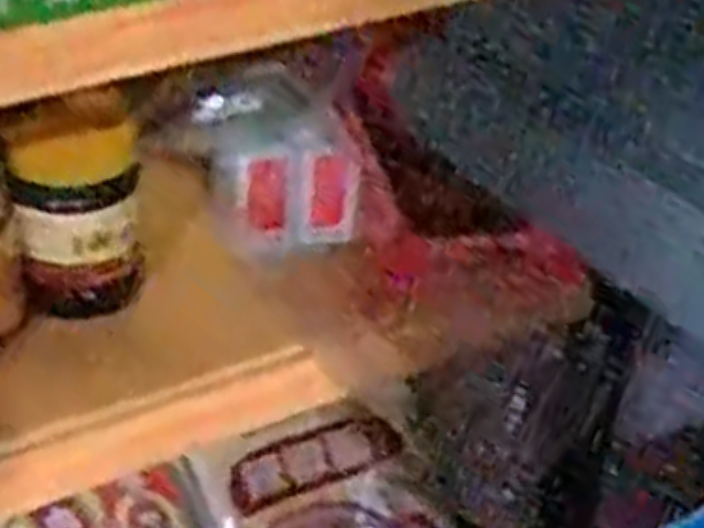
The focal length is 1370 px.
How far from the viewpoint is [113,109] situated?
2.380 ft

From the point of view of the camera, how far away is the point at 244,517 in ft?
3.107

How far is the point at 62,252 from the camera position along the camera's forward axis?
2.481 feet

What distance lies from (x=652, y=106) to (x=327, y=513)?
0.378m

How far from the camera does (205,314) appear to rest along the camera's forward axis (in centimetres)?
86.2

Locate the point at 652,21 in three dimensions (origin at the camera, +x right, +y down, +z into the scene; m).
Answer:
(0.146, -0.117, 0.692)

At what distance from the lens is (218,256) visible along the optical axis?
83.9 centimetres

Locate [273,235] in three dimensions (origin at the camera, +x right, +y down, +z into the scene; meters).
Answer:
(-0.048, -0.017, 0.836)

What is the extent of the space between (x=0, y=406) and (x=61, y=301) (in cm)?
7.0

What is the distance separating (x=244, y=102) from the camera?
2.560 feet

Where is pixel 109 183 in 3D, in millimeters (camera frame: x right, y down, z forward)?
(-133, -44, 755)

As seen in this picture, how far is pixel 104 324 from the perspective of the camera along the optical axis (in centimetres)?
80.9

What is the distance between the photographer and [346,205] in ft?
2.750

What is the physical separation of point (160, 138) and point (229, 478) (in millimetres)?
284

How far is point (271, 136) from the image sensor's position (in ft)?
2.625
